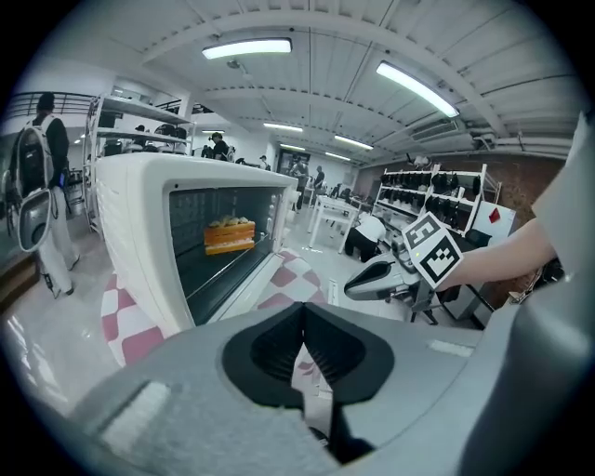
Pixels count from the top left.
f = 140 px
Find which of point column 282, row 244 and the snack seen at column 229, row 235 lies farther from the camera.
Point column 282, row 244, I'd say.
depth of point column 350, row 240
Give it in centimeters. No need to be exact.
Its depth is about 222 cm.
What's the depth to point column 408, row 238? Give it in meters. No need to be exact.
It's 0.19 m away.
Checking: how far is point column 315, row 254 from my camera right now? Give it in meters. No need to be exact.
The camera is 2.14 m from point column 315, row 254.
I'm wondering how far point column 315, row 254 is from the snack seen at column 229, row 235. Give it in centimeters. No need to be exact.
193 cm or so.
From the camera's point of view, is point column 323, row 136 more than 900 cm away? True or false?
False.
